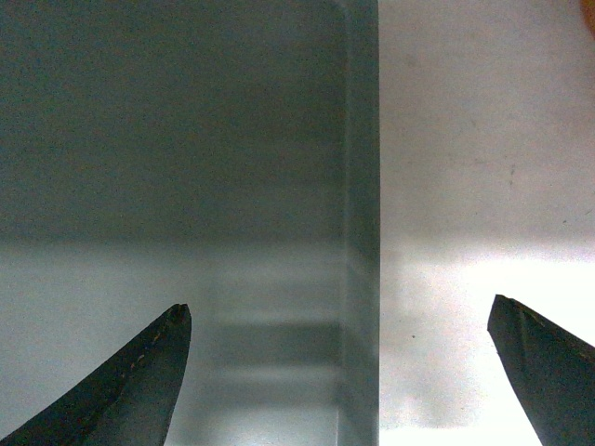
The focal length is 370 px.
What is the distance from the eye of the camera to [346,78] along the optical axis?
13.3 cm

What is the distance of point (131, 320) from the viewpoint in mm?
118

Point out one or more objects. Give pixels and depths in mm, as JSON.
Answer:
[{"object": "tray", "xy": [186, 140], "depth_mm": 130}, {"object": "shelf board", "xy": [483, 186], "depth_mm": 129}]

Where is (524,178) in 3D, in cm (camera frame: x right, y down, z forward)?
(7.8, -1.8, 13.0)

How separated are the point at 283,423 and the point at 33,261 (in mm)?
97

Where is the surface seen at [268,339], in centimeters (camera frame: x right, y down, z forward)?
(-1.1, 3.4, 11.6)

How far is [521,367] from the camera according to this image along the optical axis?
8.6cm

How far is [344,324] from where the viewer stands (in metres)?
0.12

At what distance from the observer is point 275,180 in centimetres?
12.6

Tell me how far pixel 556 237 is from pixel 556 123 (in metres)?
0.04

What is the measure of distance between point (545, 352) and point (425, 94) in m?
0.10

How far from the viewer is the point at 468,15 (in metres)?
0.14

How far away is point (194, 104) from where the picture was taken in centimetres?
13.4

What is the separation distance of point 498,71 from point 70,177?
0.524 ft

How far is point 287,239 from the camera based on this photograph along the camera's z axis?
0.396ft
